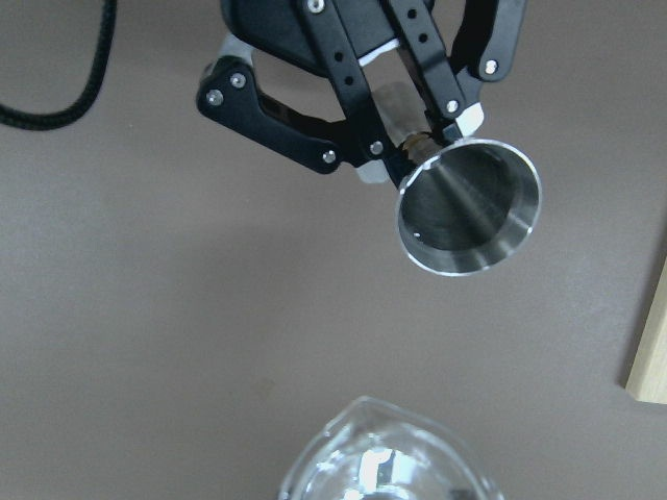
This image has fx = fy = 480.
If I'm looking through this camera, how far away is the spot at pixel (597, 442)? 16.1 inches.
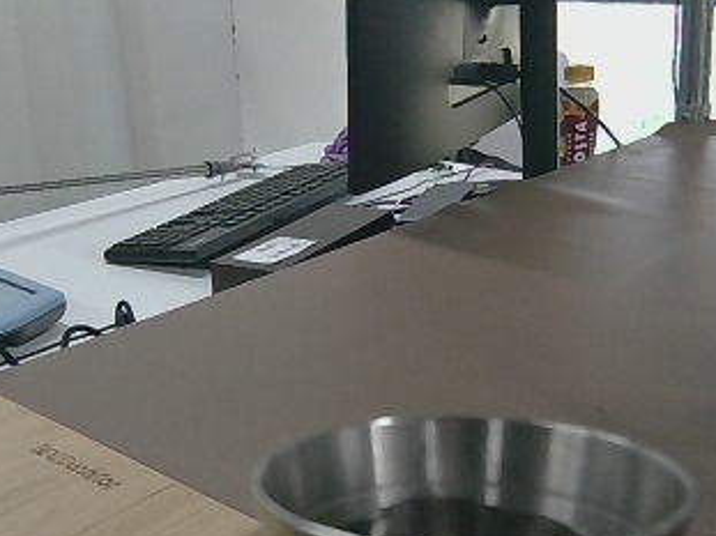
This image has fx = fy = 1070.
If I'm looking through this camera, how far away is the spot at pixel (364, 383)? 26.7 inches.
